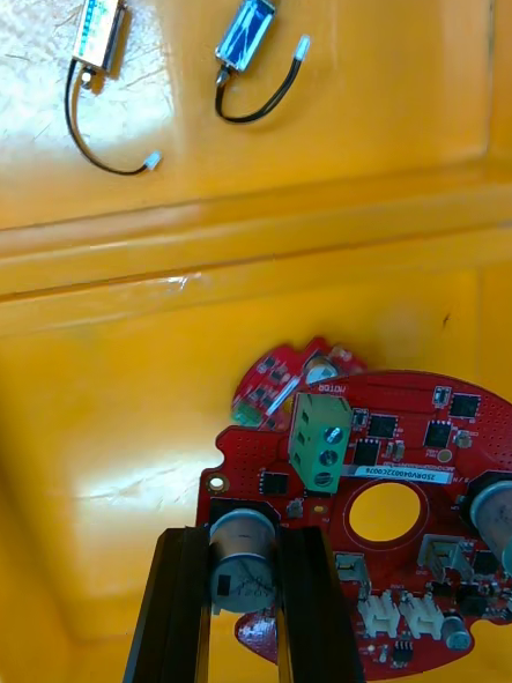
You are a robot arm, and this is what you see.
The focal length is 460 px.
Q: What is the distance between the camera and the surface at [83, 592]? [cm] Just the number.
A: 33.2
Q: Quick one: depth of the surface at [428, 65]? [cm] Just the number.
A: 21.3
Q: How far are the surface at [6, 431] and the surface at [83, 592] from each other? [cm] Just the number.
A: 14.3
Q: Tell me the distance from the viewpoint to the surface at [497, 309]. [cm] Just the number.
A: 25.1
